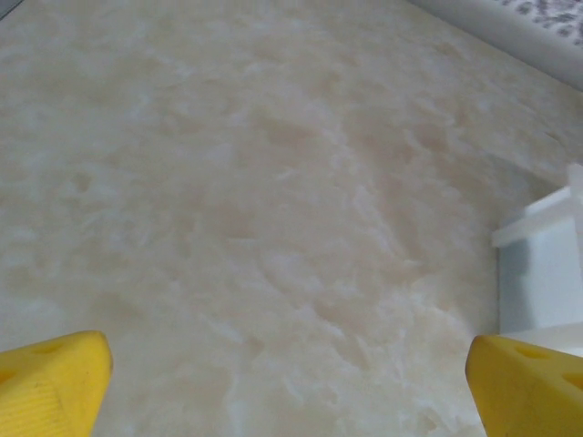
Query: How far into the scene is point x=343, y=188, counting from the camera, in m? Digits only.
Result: 0.282
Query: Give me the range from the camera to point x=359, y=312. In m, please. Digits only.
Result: 0.243
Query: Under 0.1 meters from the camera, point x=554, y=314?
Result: No
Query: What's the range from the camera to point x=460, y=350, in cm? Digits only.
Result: 25.4
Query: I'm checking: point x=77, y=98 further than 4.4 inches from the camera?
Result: Yes
